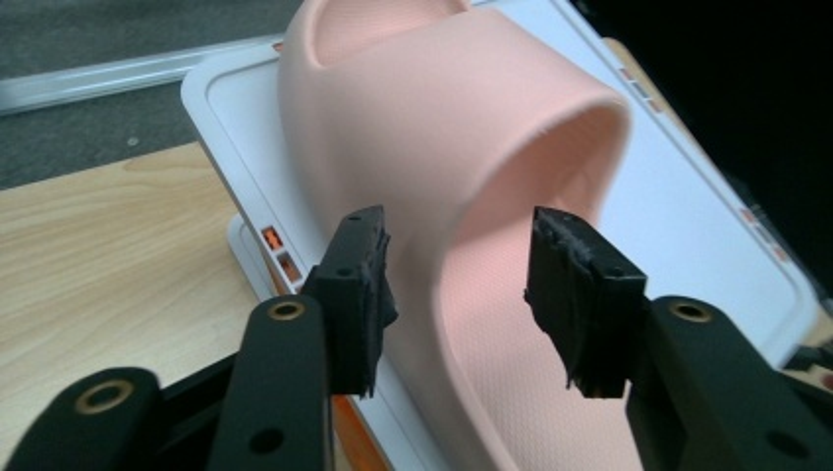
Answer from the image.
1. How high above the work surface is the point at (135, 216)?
0.000 m
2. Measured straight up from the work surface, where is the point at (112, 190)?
0.000 m
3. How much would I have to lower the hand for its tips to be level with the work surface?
0.240 m
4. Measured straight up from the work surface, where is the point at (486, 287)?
0.179 m
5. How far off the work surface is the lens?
0.335 m
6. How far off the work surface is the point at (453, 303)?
0.177 m
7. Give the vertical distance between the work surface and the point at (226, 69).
0.176 m
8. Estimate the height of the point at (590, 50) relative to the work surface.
0.189 m
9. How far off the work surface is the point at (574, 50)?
0.189 m
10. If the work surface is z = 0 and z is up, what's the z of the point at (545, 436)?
0.176 m
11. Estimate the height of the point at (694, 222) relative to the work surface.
0.183 m
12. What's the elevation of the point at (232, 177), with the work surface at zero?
0.176 m
